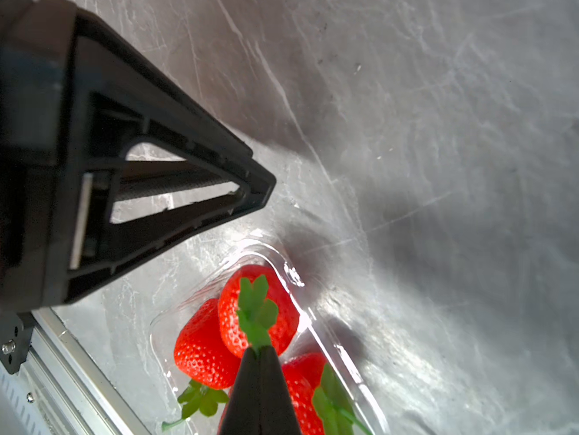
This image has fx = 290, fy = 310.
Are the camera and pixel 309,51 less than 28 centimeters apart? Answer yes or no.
yes

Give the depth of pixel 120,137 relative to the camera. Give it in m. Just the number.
0.066

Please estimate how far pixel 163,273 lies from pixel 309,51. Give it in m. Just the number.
0.162

